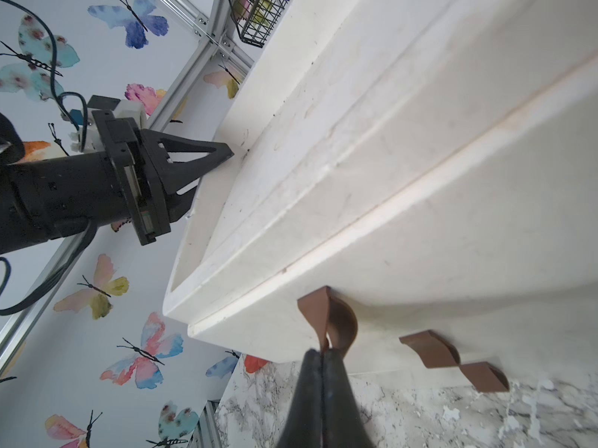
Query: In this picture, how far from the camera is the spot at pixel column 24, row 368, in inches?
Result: around 19.1 in
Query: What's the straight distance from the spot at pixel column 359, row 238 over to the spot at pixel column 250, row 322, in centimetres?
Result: around 9.3 cm
